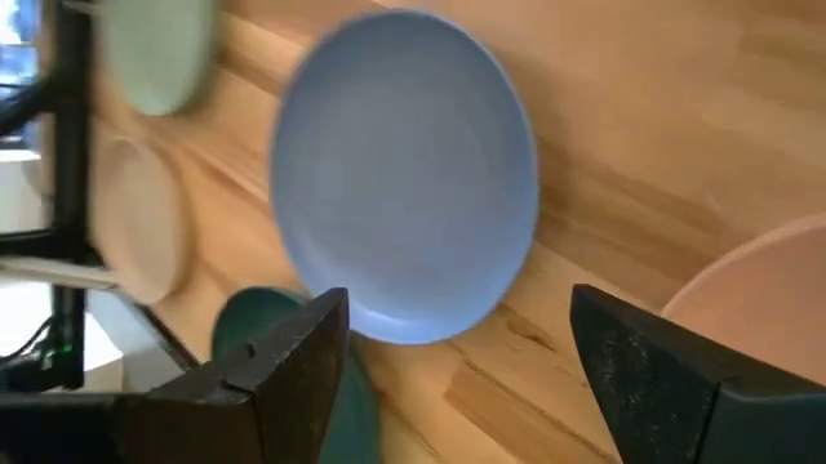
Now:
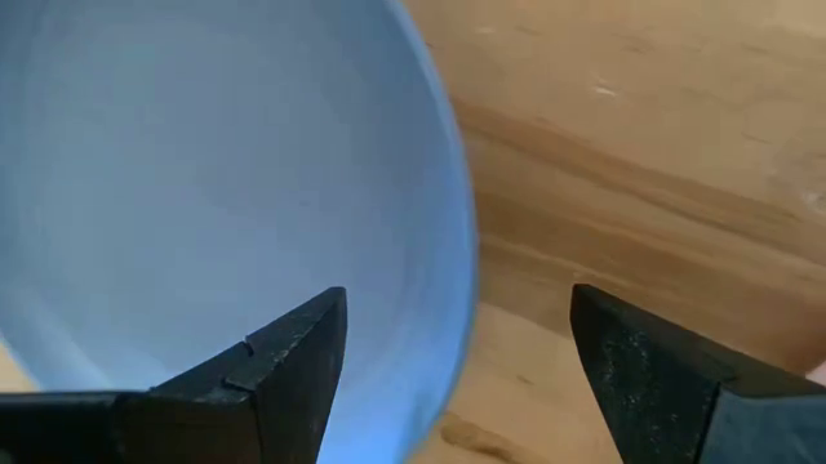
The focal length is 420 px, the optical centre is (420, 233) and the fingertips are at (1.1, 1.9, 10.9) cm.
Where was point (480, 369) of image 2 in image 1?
[535, 284]
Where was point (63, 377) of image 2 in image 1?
[299, 259]
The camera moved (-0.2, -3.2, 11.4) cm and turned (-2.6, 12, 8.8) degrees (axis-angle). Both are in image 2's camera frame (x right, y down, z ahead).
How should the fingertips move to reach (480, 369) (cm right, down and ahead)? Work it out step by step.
Same point in image 1: (535, 284)
Lens distortion: small
Corrected for the turn = (535, 284) rotated by (2.6, -12, -8.8) degrees = (449, 252)
Parallax in y = 252 - 369 = -117 px
Pixels from centre = 252 - 233 = 19 px
Depth = (focal length * move down - pixels from centre * move ahead) / parallax = (420 * (-3.2) - 19 * 11.4) / (-117) = (-1344 - 216.6) / (-117) = -1560.6 / (-117) = 13.3 cm
Right of the camera = (x - centre x) * depth / focal length = (480 - 420) * 13.3 / 420 = 1.9 cm
Down from the camera = (y - centre y) * depth / focal length = (369 - 233) * 13.3 / 420 = 4.3 cm
Offset = (right, down, depth) - fingertips = (1.9, 4.3, 13.3) - (1.1, 1.9, 10.9) = (0.8, 2.4, 2.4) cm
Is that point where the fingertips would close? no
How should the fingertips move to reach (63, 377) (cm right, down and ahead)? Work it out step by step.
Same point in image 1: (299, 259)
Lens distortion: small
Corrected for the turn = (299, 259) rotated by (2.6, -12, -8.8) degrees = (201, 268)
Parallax in x = 201 - 63 = 138 px
Pixels from centre = 201 - 420 = -219 px
Depth = (focal length * move right - pixels from centre * move ahead) / parallax = (420 * (-0.2) - (-219) * 11.4) / 138 = (-84 - (-2496.6)) / 138 = 2412.6 / 138 = 17.5 cm
Right of the camera: about -15.1 cm
Down from the camera: about 6.1 cm
Offset = (right, down, depth) - fingertips = (-15.1, 6.1, 17.5) - (1.1, 1.9, 10.9) = (-16.2, 4.2, 6.6) cm
Is that point where the fingertips would close? no
